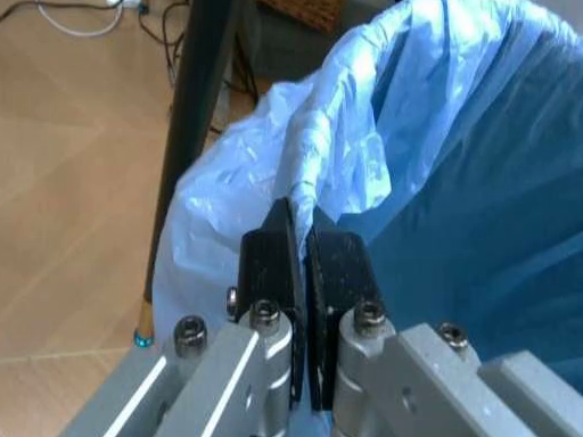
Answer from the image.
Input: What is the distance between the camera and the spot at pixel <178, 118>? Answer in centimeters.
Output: 37.9 centimeters
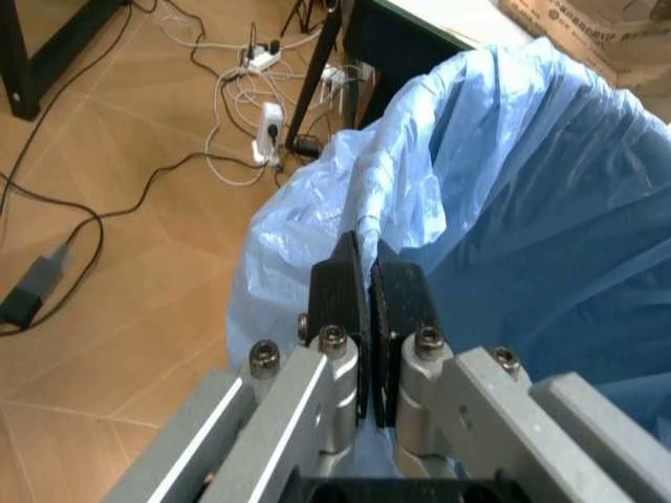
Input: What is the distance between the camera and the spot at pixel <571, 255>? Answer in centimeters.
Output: 20.0 centimeters
